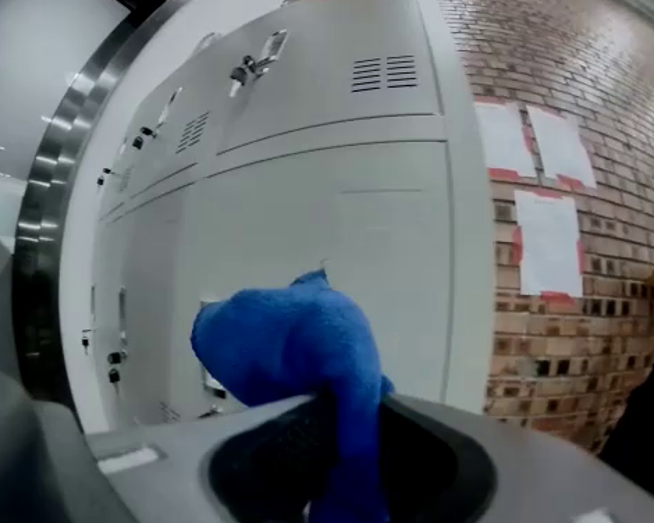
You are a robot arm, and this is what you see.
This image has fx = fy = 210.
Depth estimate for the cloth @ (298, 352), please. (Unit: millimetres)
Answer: 99 mm.
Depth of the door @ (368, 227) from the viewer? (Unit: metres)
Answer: 0.163 m.
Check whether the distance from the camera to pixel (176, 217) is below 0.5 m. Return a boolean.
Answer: True
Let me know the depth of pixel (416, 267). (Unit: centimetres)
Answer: 14.4 cm.
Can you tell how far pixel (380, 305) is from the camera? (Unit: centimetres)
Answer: 15.1 cm.
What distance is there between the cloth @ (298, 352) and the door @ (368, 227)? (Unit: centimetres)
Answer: 10.7 cm.
